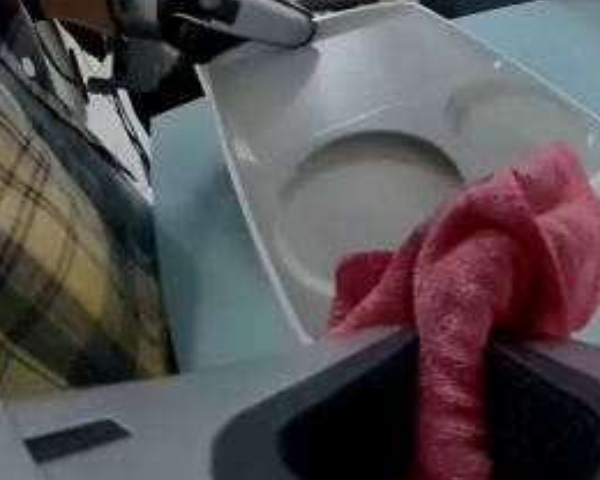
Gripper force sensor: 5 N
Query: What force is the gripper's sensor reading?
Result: The gripper's force sensor reads 5 N.
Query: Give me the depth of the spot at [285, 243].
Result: 6.8 inches
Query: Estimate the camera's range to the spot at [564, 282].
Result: 3.2 inches
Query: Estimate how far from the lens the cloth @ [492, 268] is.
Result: 3.5 inches
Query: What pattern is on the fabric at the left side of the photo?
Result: It has a plaid pattern of crossing lines and blocks.
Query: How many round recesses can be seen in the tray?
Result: Two
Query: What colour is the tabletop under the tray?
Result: Pale blue-green
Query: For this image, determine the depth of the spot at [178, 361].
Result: 9.6 inches
